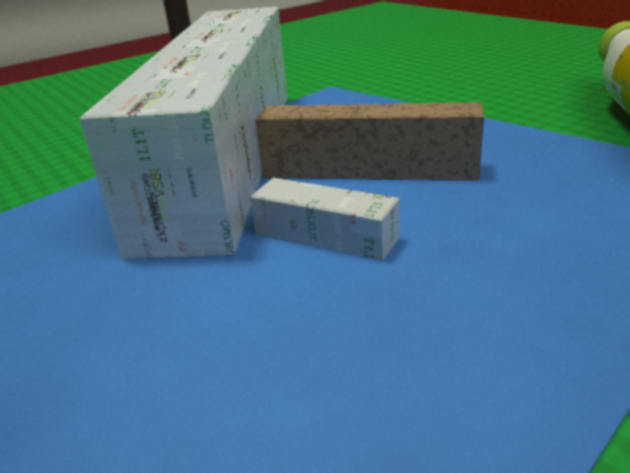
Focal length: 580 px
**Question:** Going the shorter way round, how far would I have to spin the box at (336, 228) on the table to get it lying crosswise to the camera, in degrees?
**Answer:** 28 deg

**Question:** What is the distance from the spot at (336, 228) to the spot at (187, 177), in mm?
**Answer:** 63 mm

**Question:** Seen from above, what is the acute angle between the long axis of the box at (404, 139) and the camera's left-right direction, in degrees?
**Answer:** 11 deg

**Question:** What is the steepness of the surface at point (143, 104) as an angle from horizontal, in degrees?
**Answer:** 0 deg

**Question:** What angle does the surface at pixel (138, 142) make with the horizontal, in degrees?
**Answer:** 90 deg

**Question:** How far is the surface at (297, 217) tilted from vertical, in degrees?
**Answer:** 0 deg

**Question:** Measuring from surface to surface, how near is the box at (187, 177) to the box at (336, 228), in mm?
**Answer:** 6 mm

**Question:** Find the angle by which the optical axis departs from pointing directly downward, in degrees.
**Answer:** 59 deg

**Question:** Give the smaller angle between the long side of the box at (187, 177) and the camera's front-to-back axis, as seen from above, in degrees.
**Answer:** 6 deg

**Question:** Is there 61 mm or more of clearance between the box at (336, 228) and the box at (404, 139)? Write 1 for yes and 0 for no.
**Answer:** 0

